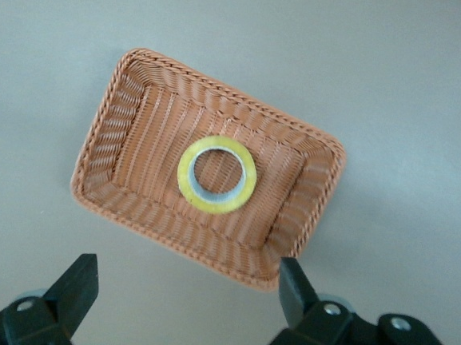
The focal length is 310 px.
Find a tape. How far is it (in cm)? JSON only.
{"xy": [187, 177], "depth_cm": 44.5}
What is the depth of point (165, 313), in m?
0.53
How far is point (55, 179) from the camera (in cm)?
51.0
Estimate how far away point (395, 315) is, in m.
0.10
